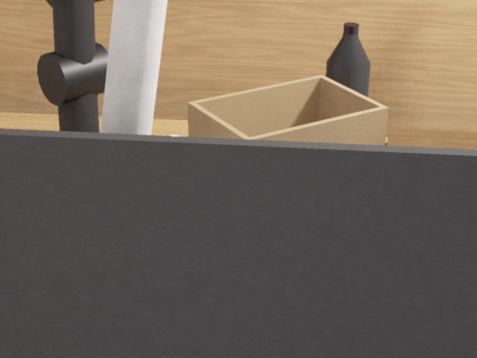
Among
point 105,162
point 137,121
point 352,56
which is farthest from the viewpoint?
point 352,56

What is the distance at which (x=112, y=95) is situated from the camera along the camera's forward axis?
133.4cm

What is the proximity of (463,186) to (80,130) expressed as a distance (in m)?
0.95

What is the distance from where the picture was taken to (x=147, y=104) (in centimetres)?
134.4

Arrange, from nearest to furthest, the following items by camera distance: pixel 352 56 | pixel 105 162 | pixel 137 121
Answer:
1. pixel 105 162
2. pixel 137 121
3. pixel 352 56

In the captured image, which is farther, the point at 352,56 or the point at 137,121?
the point at 352,56

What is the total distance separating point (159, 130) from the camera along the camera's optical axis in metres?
2.11

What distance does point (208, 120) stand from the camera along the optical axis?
161.9cm

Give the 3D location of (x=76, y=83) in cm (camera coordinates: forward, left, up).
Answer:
(183.5, 32.0, 18.9)

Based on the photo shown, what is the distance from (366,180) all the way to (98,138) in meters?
0.35

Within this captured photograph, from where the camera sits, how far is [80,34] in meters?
1.81

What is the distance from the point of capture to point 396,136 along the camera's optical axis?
6.924ft

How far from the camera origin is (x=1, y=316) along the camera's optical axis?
1323 millimetres

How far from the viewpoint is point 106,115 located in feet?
4.43

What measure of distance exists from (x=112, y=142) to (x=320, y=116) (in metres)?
0.72

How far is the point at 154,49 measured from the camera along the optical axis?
1313 millimetres

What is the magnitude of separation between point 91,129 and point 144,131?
580 millimetres

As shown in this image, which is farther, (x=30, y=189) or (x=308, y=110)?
(x=308, y=110)

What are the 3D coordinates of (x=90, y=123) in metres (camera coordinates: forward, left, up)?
(1.908, 0.304, 0.114)

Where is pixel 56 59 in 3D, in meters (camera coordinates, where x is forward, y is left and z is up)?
(1.822, 0.358, 0.235)

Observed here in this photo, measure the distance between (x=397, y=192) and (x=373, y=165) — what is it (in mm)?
49

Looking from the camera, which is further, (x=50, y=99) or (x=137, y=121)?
(x=50, y=99)

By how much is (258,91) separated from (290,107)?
0.289 feet
